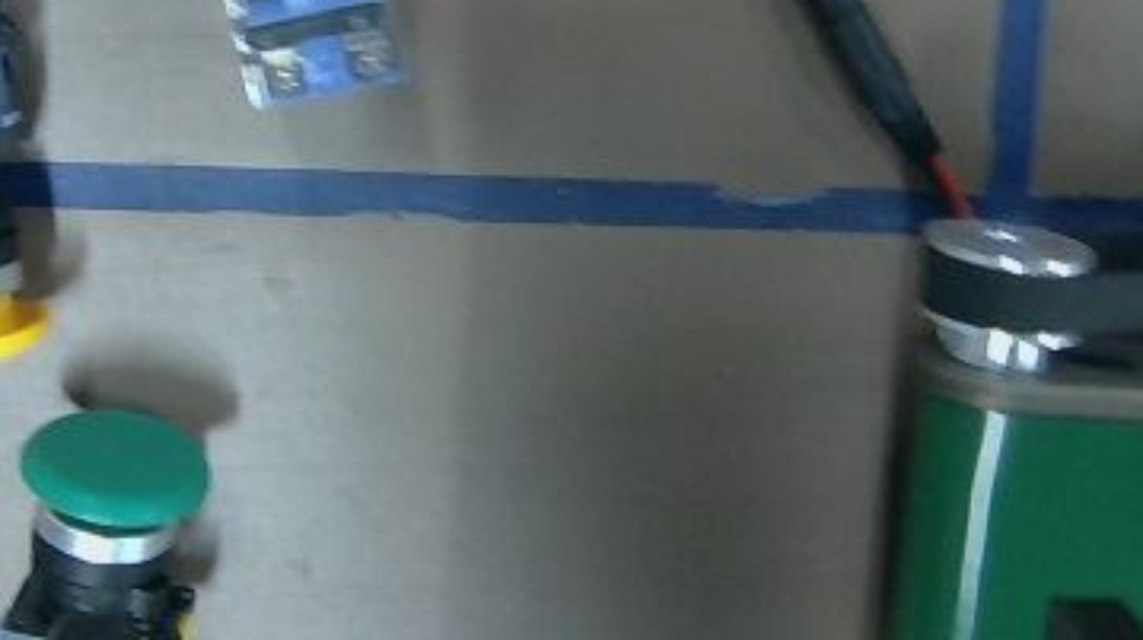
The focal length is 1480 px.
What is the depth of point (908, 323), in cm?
32.4
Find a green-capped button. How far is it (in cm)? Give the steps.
Pixel: (119, 472)
Endpoints: (23, 472), (208, 472)
Size in pixels = 208 - 23 = 185 px
True size ~ 3.7 cm
Distance from the camera = focal length * true size / size in pixels = 1480 * 3.7 / 185 = 29.6 cm
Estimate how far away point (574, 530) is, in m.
0.331
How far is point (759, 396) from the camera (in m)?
0.326
